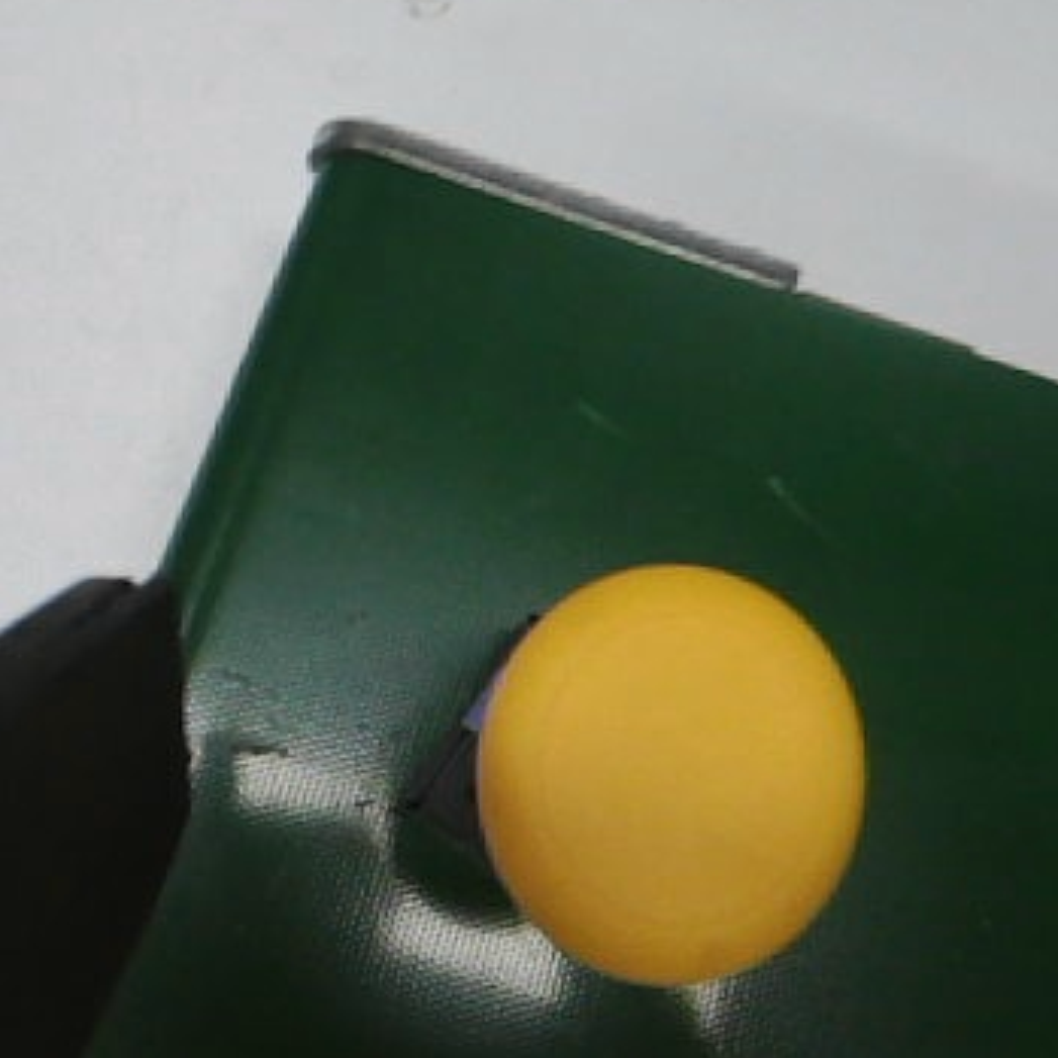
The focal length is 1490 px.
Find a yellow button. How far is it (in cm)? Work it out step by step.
Location: (671, 741)
Endpoints: (671, 568), (671, 983)
Apparent size = 983 - 568 = 415 px
True size: about 3.7 cm
Distance = focal length * true size / apparent size = 1490 * 3.7 / 415 = 13.3 cm
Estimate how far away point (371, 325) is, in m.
0.23
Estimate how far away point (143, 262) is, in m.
0.29
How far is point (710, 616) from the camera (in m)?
0.14
